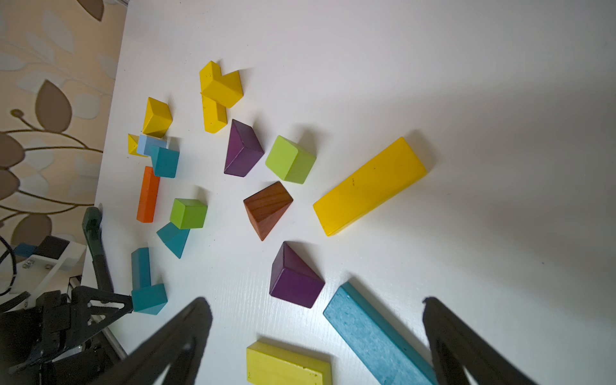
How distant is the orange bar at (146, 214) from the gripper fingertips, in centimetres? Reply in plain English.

The Euclidean distance from the gripper fingertips to the orange bar at (146, 214) is 38 cm.

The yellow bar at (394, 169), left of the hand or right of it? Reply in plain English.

Horizontally, the yellow bar at (394, 169) is offset from the gripper to the right.

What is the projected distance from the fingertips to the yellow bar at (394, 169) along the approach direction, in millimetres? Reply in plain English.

Only counting the approach direction, the yellow bar at (394, 169) is forward of the fingertip plane by 84 mm.

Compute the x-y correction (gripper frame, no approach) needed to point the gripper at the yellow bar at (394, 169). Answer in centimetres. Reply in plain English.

The in-plane displacement from the gripper axis to the yellow bar at (394, 169) amounts to 6 cm right and 3 cm up.

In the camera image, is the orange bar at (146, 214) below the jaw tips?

No.

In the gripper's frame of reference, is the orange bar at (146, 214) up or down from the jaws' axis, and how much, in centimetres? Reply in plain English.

For the arm to point straight at the orange bar at (146, 214), its up/down shift in the end effector's frame is 11 cm down.

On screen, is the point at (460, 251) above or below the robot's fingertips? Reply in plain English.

In the photo, the point at (460, 251) is above the robot's fingertips.

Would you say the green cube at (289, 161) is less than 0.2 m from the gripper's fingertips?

Yes.

